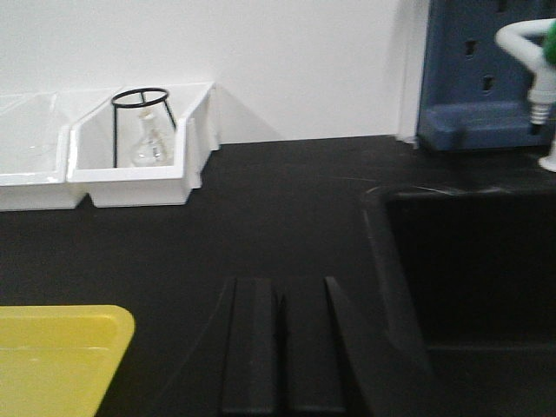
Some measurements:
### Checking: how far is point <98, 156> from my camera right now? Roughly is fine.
61 centimeters

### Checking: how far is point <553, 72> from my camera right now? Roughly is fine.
38 centimeters

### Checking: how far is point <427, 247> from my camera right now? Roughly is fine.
58 centimeters

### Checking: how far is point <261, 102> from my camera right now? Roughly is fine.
74 centimeters

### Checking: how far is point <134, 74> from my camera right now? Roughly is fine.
72 centimeters

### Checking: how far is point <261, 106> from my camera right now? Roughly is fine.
74 centimeters

